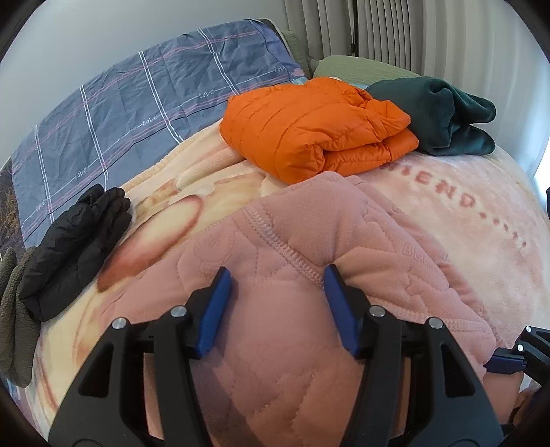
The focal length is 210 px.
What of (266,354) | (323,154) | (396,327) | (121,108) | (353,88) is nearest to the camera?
(396,327)

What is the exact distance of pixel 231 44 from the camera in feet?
2.353

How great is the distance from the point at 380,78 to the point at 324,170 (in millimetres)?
750

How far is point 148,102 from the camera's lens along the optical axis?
0.637 m

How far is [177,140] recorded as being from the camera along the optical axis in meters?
0.592

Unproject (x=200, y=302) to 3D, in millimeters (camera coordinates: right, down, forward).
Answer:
(-33, 38, 85)

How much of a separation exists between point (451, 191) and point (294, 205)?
0.224m

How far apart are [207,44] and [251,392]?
1102mm

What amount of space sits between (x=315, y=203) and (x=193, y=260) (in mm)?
86

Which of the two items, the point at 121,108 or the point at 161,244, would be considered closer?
the point at 161,244

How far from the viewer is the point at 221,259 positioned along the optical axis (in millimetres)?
124

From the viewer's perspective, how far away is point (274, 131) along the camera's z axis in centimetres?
24.0

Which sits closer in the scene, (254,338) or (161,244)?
(254,338)

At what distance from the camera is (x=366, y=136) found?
0.725 ft

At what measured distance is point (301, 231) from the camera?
12.4cm

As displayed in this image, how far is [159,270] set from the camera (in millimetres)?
130

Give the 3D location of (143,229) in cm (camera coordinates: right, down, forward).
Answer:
(-19.4, 1.6, 26.6)
